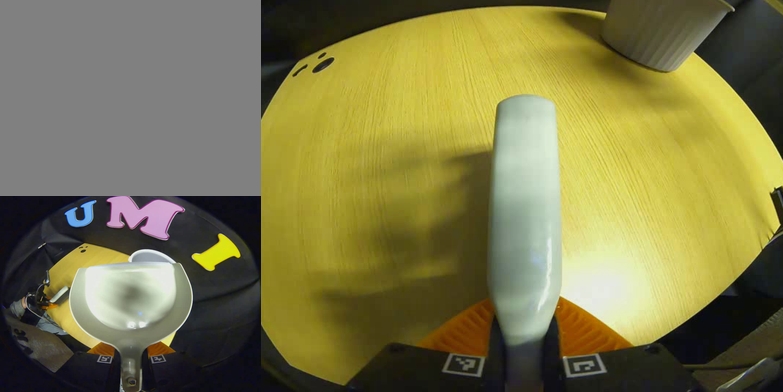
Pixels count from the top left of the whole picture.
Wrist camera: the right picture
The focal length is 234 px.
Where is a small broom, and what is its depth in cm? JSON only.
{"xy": [524, 208], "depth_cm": 10.8}
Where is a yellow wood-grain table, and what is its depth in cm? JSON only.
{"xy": [383, 165], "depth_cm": 19.9}
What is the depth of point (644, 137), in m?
0.248
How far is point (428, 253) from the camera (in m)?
0.184
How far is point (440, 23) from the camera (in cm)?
27.2
